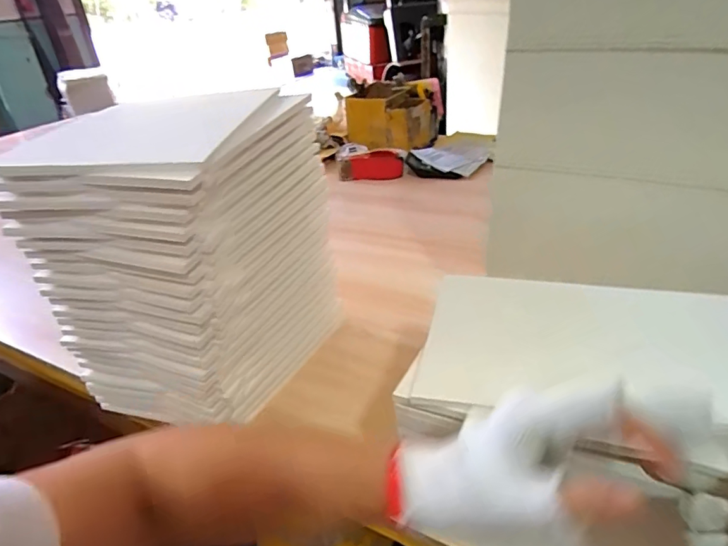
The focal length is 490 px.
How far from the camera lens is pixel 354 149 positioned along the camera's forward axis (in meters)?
1.35

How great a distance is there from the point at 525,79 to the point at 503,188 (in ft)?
0.40

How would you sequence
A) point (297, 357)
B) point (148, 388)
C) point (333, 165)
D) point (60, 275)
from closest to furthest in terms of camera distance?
point (60, 275)
point (148, 388)
point (297, 357)
point (333, 165)

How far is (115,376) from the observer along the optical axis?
543 millimetres

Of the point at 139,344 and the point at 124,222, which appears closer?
the point at 124,222

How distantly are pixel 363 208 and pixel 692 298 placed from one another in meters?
0.72

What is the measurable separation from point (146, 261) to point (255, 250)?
0.12 meters

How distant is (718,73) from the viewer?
1.400 feet

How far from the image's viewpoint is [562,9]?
1.463 ft

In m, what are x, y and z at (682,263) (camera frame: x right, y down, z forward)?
(0.325, -0.009, 0.500)

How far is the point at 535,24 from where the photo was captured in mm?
463

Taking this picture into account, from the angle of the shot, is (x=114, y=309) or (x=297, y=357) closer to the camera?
(x=114, y=309)

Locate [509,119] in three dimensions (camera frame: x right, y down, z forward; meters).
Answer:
(0.156, -0.165, 0.525)

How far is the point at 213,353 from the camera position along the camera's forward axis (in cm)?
47.7

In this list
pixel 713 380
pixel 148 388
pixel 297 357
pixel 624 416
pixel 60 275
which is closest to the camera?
pixel 624 416

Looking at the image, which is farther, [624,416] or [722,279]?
[722,279]

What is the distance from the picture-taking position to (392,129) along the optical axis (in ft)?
4.35

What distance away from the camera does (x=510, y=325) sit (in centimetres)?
50.2

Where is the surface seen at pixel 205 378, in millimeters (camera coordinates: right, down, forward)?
(-155, 103, 477)

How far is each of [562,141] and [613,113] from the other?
5.3 cm

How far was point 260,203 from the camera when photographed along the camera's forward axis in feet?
1.62

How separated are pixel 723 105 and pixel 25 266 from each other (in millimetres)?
1192

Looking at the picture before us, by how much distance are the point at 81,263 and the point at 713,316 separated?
1.859 feet
